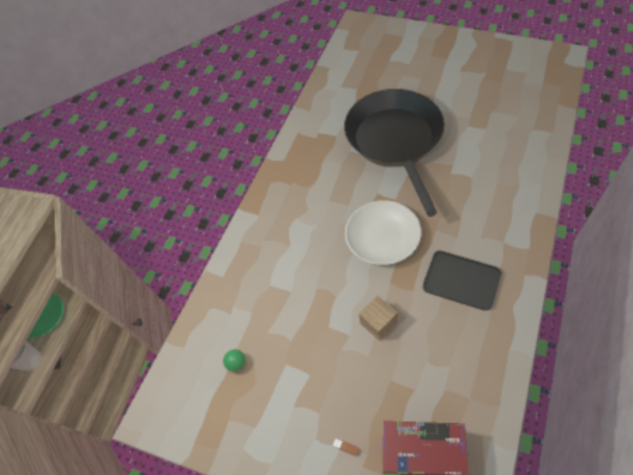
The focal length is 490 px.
Give the depth of the box at (425,450) relative to the camera. Report lengths in inches. -> 29.6
How far away does the pan at (396,133) sit from the point where this was shot? Report lengths in inches. -> 47.3
Distance from camera to the bowl at (382,233): does it exceed 80 inches? True or false? -> False.
Please report the distance between the lens and the block at (378,317). Report lengths in inches. -> 35.4
What is the distance between the box at (425,450) and the pan at (396,133), measured point to point? Report lengths in inches. -> 29.5
Between the spot at (615,303) and the spot at (453,472), which is nearer the lens? -> spot at (453,472)
i need the depth for the spot at (222,300)
Report lengths in inches. -> 40.3
Range to the spot at (329,255)? Report lengths in inches. -> 41.2
